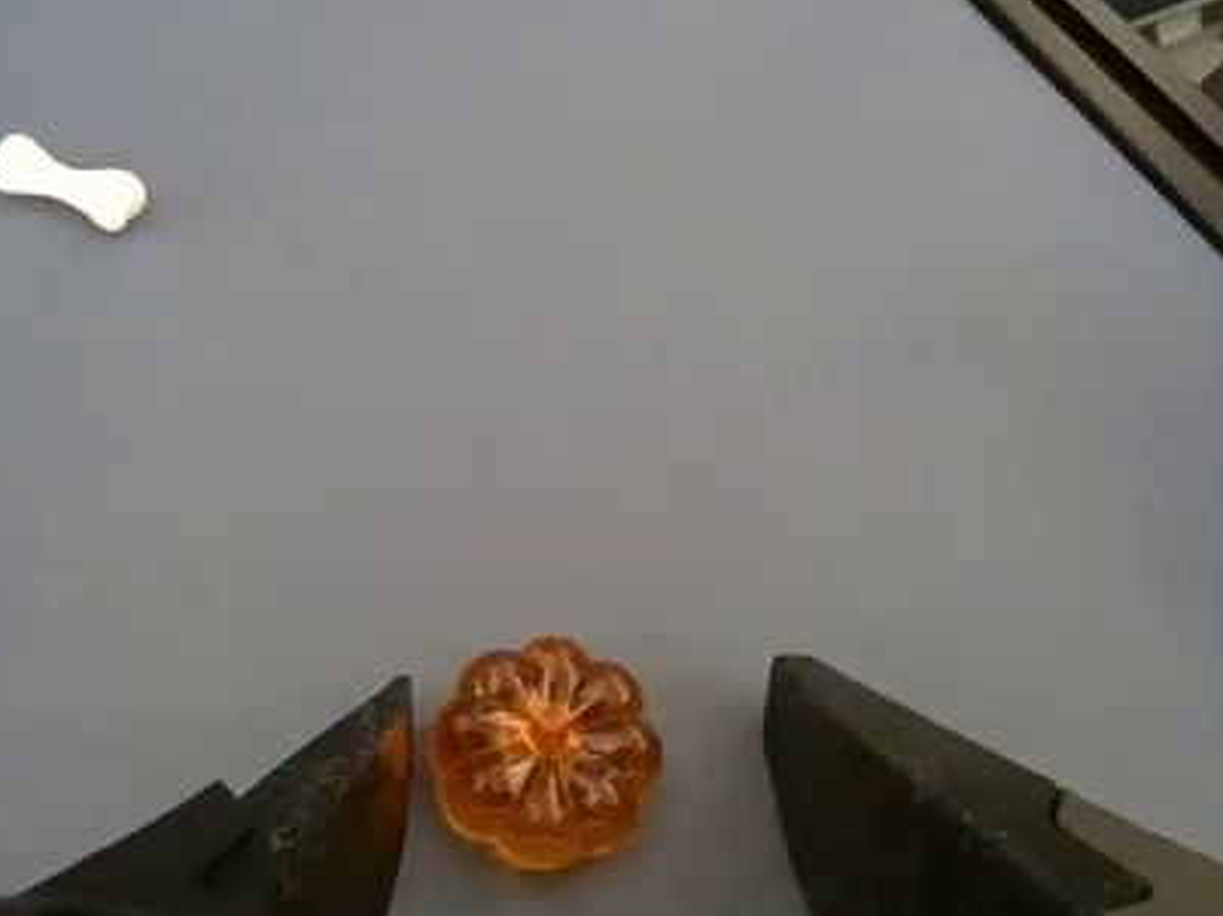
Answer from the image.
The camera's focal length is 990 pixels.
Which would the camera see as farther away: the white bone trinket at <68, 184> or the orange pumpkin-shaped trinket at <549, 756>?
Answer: white bone trinket
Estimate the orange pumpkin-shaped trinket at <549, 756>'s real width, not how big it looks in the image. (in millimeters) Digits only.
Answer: 22
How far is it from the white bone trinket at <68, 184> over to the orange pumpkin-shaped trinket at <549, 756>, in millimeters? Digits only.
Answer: 111
